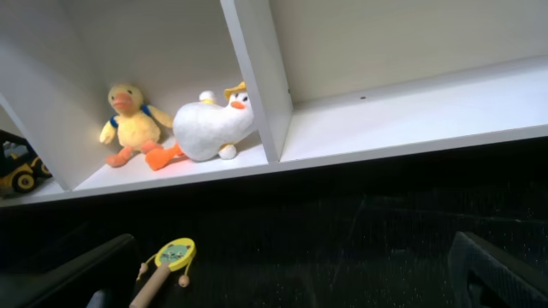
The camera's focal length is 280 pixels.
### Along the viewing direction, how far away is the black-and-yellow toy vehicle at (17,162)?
42.9 cm

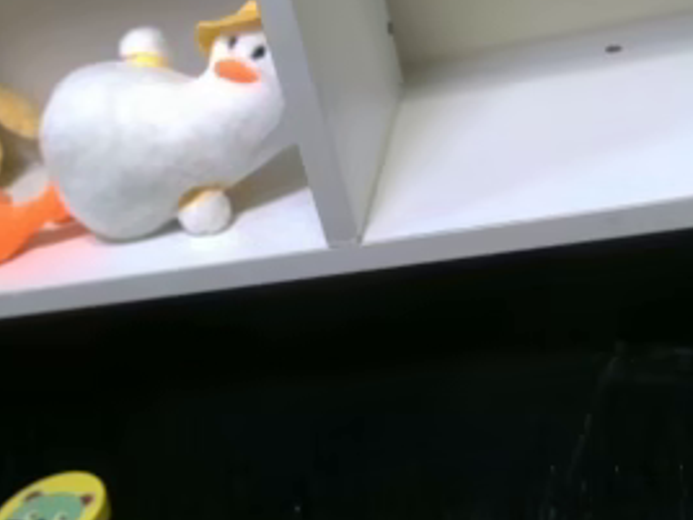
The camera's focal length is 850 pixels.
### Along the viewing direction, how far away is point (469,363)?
38.3 cm

